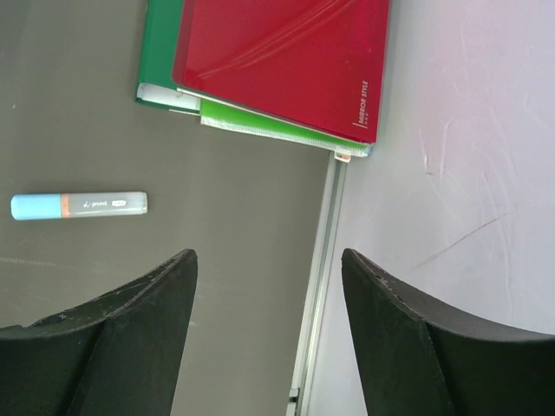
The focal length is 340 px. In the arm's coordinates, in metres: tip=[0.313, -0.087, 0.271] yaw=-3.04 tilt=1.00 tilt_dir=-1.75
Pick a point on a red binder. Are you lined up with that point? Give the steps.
Red binder: at (293, 61)
Going straight down, the gripper lands at: (182, 242)
Offset right in the picture ≈ 0.103 m
Offset up in the picture ≈ 0.198 m
Picture right, in the arm's axes = (cos(yaw), sin(yaw)) = (cos(-3.04), sin(-3.04)) = (-0.995, -0.101)
Picture up, in the arm's axes = (-sin(yaw), cos(yaw)) = (0.101, -0.995)
Move = offset right * picture right + offset up * picture up = 0.103 * (-0.995, -0.101) + 0.198 * (0.101, -0.995) = (-0.082, -0.207) m
Goal = tip + move = (0.313, -0.087) + (-0.082, -0.207) = (0.231, -0.294) m
Length of the move = sqrt((-0.082)^2 + (-0.207)^2) = 0.223 m
Lined up (within 0.02 m)? 0.223 >= 0.02, so no
